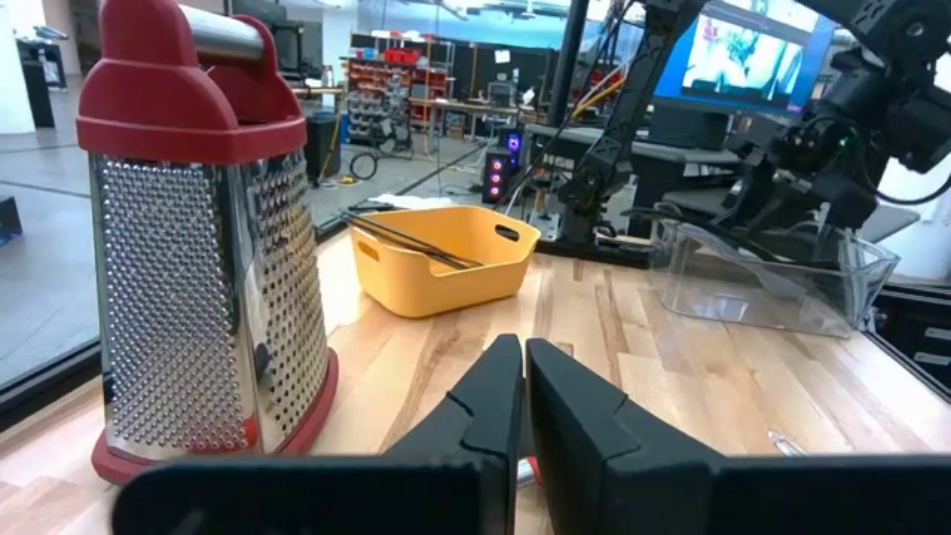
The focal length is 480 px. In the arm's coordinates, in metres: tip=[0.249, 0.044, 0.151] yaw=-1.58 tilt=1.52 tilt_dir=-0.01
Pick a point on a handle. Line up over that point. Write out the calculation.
Handle: pixel (229, 43)
Where the gripper would land: below the picture
Error right in the picture ~ -0.155 m
Error up in the picture ~ 0.194 m
Picture right, in the arm's axes = (cos(yaw), sin(yaw)) = (cos(-1.58), sin(-1.58)) = (-0.009, -1.000)
Picture up, in the arm's axes = (-sin(yaw), cos(yaw)) = (1.000, -0.009)
Move = error right * picture right + error up * picture up = -0.155 * (-0.009, -1.000) + 0.194 * (1.000, -0.009) = (0.195, 0.153) m
Goal = tip + move = (0.249, 0.044) + (0.195, 0.153) = (0.444, 0.197) m
Distance to move = sqrt(0.195**2 + 0.153**2) = 0.248 m
Lined up before the move (within 0.02 m)? 0.248 >= 0.02, so no
